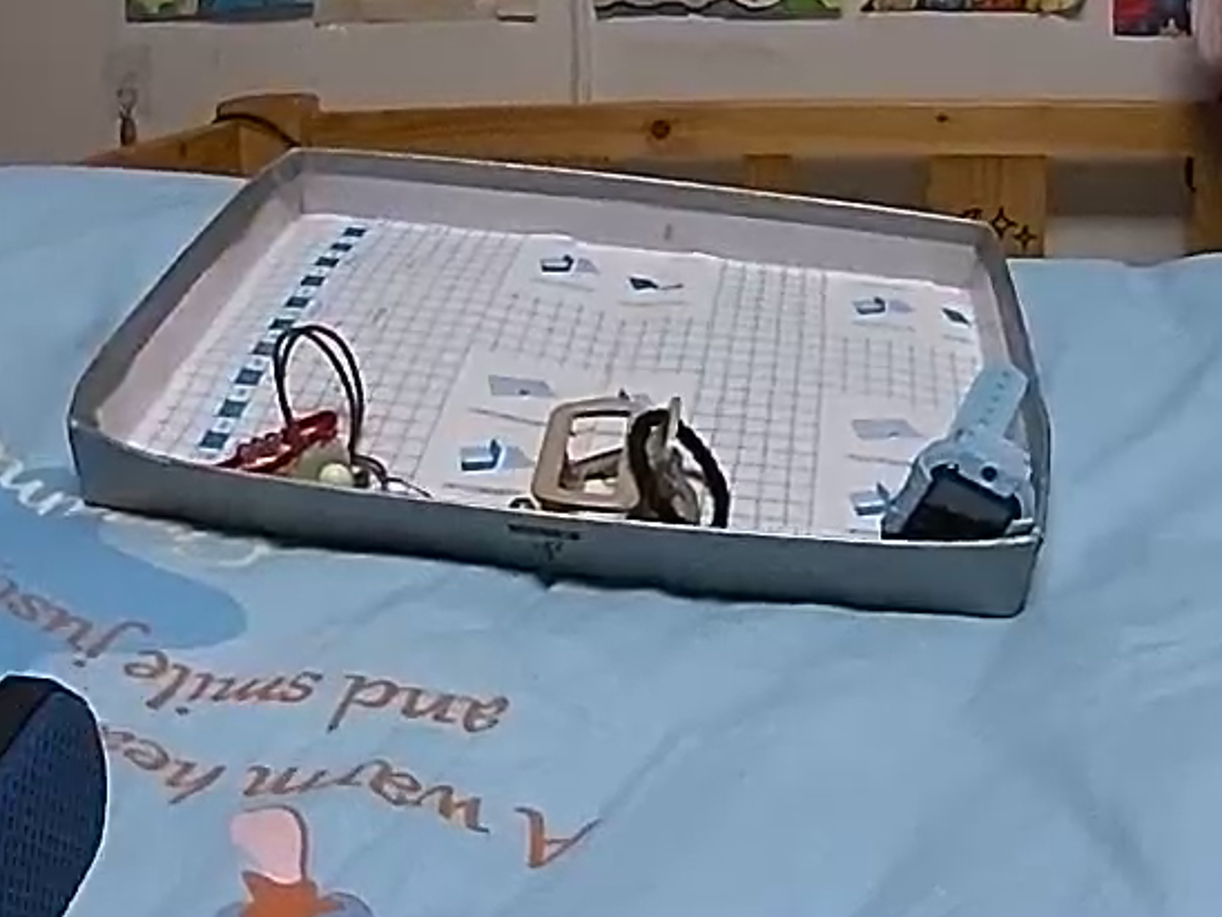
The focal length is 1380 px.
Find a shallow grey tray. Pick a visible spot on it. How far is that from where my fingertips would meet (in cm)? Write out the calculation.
Where the fingertips would meet: pixel (680, 680), depth: about 12.9 cm
Shallow grey tray: pixel (527, 199), depth: about 67.7 cm
Forward = object depth - fingertip depth = 67.7 - 12.9 = 54.8 cm
Right of the fingertips: about -7.1 cm
Down from the fingertips: about -8.7 cm
Distance = sqrt(forward^2 + right^2 + down^2) = sqrt(54.8^2 + (-7.1)^2 + (-8.7)^2) = 55.9 cm
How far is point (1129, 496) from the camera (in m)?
0.484
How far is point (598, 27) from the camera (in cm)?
144.7
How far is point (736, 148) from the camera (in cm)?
140.8
